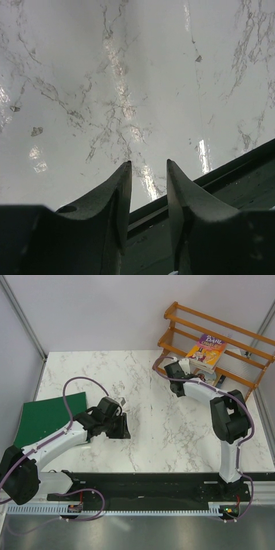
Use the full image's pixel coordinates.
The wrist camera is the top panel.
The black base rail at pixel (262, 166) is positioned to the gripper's right.
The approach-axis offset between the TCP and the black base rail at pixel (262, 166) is 4.4 inches.
